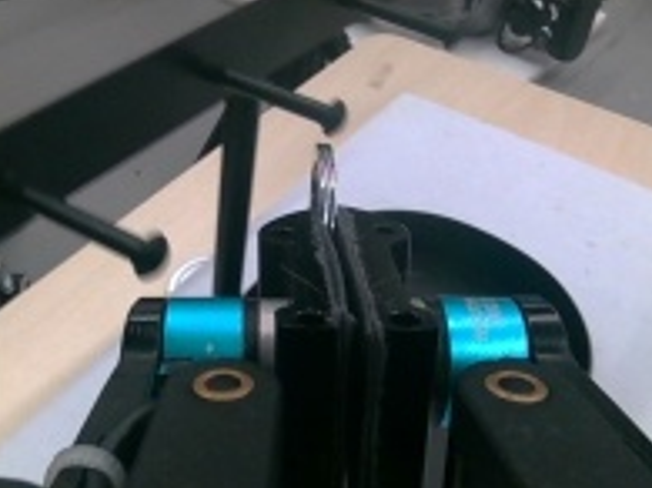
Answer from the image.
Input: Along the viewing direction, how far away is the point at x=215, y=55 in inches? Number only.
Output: 7.5
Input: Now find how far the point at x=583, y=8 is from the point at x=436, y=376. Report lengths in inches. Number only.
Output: 79.3
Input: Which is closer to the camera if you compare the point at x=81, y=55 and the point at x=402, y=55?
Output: point at x=402, y=55
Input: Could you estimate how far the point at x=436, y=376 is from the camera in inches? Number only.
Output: 3.5
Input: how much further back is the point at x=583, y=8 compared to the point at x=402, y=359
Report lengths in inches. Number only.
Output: 71.5
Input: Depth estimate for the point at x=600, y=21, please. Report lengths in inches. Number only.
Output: 89.9
